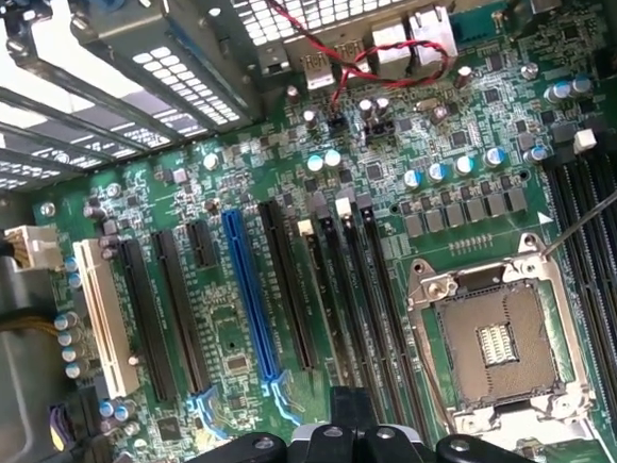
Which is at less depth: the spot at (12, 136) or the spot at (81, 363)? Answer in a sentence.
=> When the spot at (12, 136) and the spot at (81, 363) are compared by distance to the camera, the closer is the spot at (12, 136).
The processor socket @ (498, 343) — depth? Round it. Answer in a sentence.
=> Judging by eye, the processor socket @ (498, 343) is 8 in from the camera.
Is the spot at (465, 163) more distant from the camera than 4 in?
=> Yes
